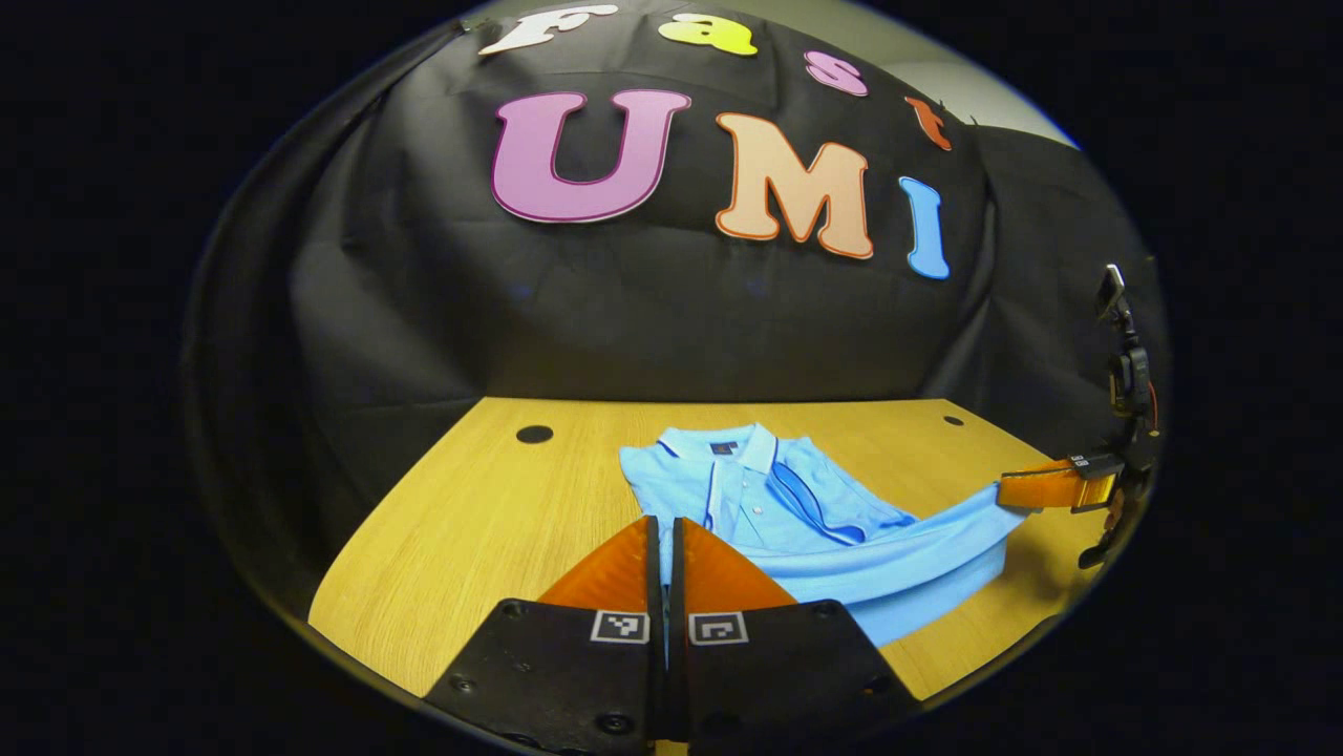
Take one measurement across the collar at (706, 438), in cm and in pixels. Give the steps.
True span ≈ 16.0 cm
Endpoints: (664, 430), (775, 451)
Span in pixels = √((775 - 664)² + (451 - 430)²) = 113 px
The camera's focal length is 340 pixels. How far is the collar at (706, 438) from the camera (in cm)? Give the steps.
Distance = focal length × true span / span in pixels = 340 × 16.0 / 113 = 48.1 cm
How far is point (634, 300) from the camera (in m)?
0.514
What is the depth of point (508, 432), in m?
0.447
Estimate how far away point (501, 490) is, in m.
0.318
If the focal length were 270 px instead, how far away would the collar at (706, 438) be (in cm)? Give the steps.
Distance = focal length × true span / span in pixels = 270 × 16.0 / 113 = 38.2 cm
